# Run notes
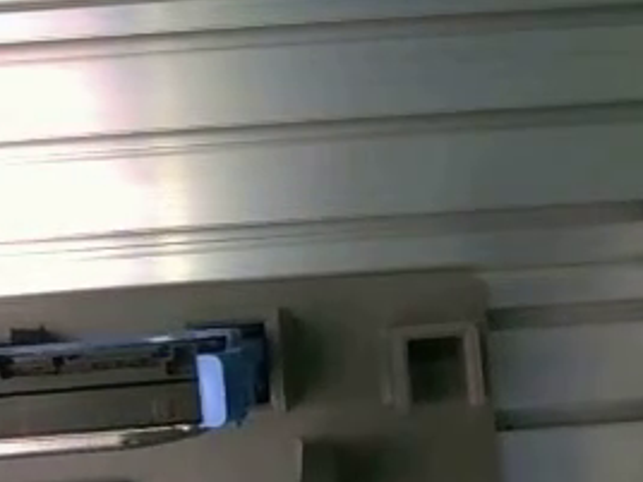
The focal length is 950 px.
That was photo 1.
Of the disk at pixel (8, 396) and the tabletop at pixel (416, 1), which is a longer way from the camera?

tabletop

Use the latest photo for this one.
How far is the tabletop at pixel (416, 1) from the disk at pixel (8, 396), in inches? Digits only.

9.3

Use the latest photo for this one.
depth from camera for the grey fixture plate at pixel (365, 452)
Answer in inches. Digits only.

14.2

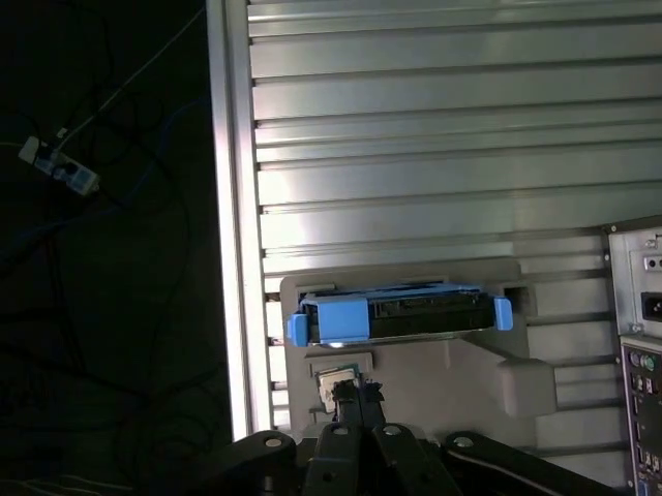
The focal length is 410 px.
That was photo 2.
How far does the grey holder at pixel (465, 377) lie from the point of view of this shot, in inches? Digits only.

14.2

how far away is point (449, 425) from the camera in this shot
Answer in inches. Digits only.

14.1

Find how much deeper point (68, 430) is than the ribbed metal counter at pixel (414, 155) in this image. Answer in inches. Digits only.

29.8

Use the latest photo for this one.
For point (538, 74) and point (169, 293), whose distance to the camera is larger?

point (169, 293)

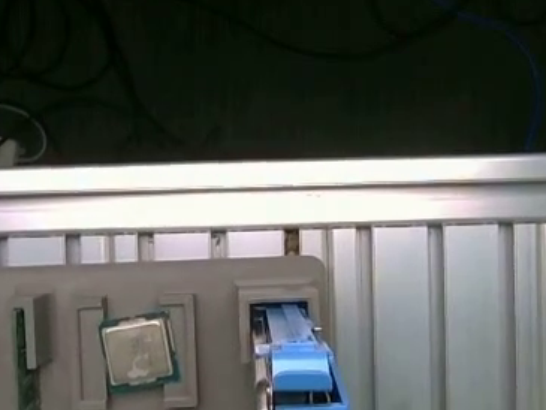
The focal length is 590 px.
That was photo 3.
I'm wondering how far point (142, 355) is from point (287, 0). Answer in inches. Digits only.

37.9

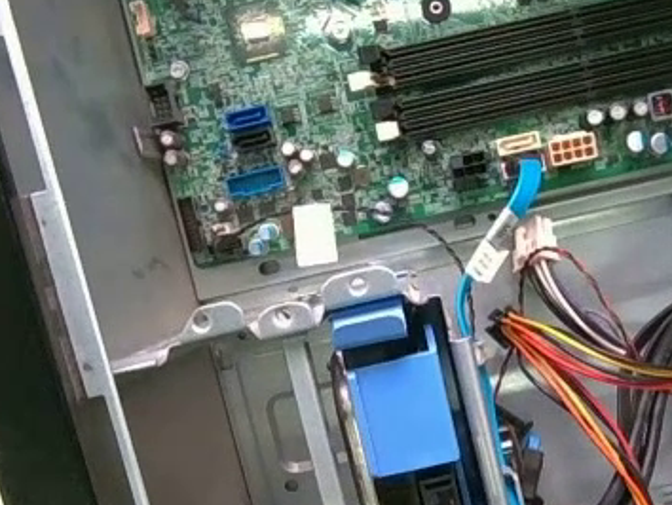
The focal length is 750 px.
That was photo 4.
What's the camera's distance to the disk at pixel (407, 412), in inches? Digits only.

6.9

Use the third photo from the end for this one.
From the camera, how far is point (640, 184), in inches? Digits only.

14.8

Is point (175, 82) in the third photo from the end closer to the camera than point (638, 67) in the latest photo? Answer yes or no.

no

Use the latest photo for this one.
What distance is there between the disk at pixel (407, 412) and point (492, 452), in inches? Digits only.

1.1

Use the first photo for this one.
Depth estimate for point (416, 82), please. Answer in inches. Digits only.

14.9

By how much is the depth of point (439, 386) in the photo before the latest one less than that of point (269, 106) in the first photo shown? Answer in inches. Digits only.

2.2

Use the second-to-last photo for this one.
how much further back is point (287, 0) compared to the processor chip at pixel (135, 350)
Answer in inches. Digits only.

33.0

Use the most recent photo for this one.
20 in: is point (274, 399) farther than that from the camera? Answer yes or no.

no

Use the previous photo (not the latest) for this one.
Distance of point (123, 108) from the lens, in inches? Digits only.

44.3

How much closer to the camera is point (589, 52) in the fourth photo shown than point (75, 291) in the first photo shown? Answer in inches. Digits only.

2.5

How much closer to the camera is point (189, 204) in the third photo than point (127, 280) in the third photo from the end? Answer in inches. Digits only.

32.6

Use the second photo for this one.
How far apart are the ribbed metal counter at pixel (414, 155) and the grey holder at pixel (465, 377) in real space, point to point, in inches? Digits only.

8.1

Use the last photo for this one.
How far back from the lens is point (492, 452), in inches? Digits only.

7.2

